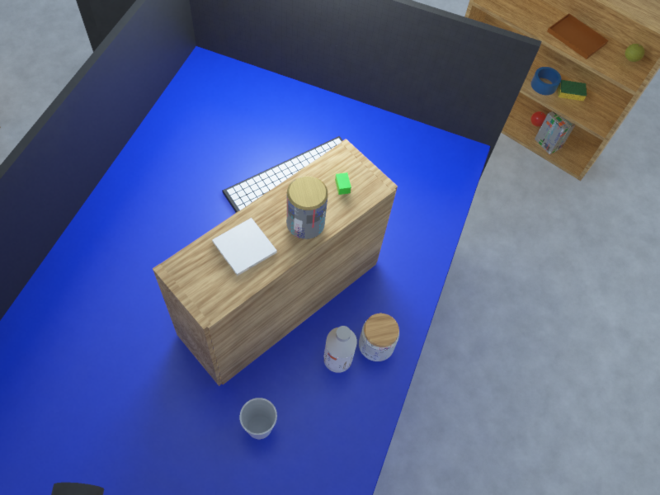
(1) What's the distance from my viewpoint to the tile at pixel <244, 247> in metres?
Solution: Approx. 1.21 m.
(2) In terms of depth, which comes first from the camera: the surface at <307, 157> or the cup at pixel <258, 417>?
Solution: The cup at pixel <258, 417>.
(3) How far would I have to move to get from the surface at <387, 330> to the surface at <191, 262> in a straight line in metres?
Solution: Approx. 0.45 m.
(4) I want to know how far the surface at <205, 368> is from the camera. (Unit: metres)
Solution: Approx. 1.41 m.
